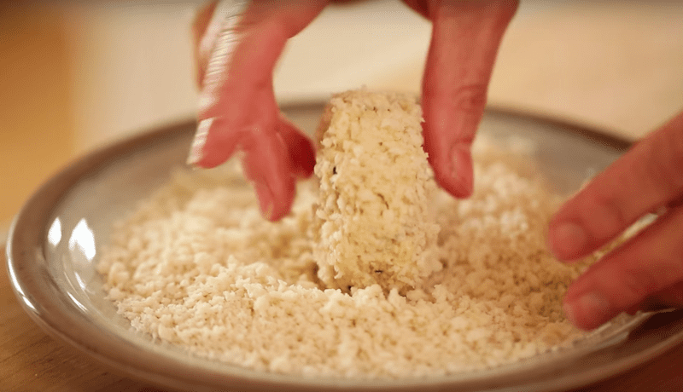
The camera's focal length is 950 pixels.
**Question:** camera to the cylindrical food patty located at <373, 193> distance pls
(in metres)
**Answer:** It's roughly 0.284 m from the lens.

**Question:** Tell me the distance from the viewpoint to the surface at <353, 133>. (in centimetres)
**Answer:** Looks like 28.5 cm.

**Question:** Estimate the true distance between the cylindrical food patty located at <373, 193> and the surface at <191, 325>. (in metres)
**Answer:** Just about 0.066 m.

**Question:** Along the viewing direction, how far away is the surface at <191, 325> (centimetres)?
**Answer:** 26.9 cm from the camera.

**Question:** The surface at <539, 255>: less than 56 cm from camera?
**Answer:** yes

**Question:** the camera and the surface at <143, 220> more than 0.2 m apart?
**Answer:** yes

